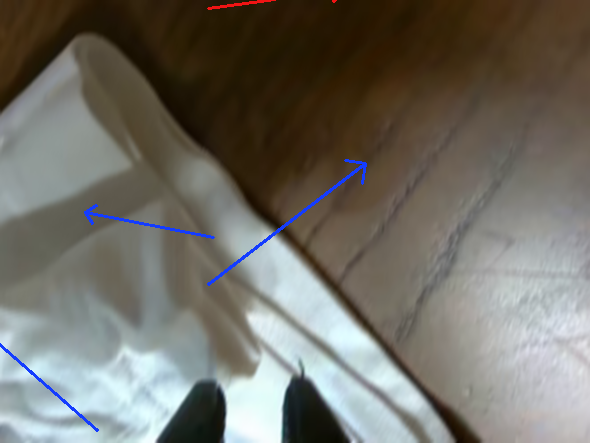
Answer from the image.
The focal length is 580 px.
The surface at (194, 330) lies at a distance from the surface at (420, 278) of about 5 centimeters.
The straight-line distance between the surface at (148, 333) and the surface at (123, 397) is 2 centimeters.
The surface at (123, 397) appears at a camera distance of 14 centimeters.
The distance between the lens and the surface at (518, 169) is 11 centimeters.
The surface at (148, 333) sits 13 centimeters from the camera.
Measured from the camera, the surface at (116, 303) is 13 centimeters away.
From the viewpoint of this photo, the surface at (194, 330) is 13 centimeters away.
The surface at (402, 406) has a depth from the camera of 14 centimeters.
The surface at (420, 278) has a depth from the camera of 12 centimeters.
